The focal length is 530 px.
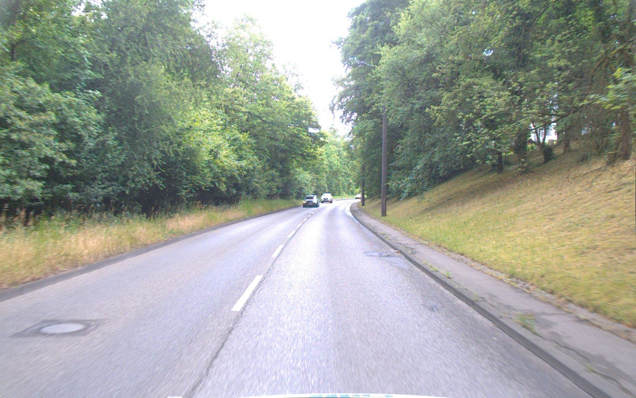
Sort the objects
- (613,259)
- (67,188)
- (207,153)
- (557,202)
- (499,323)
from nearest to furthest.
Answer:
1. (499,323)
2. (613,259)
3. (67,188)
4. (557,202)
5. (207,153)

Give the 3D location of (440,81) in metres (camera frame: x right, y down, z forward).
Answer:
(5.86, -5.46, 26.83)

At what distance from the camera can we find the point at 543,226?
12.8 m

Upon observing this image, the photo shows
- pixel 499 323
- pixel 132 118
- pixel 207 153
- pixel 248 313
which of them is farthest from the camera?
pixel 207 153

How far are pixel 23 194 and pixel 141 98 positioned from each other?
4.74 metres

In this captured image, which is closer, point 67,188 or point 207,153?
point 67,188

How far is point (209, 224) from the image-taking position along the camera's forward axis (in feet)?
73.2

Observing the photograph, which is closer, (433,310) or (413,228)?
(433,310)

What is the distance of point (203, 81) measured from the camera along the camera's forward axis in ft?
61.9

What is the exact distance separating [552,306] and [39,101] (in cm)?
1142

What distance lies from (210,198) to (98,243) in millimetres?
22580

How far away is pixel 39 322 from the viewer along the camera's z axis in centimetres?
636

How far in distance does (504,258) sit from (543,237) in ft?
5.36

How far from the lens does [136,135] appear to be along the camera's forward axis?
1652 cm

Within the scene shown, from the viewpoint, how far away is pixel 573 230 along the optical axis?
1149 centimetres

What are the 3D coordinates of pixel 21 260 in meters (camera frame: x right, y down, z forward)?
(-4.80, 0.98, 8.51)

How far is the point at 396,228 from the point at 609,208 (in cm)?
1167

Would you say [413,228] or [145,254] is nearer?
[145,254]

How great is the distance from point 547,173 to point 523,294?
48.6 feet

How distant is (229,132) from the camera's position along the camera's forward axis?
1371 inches

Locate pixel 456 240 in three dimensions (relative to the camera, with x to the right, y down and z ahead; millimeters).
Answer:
(3577, 1153, 14355)

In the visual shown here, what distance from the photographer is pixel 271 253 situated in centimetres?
1388

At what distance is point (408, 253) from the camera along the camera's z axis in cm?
1346
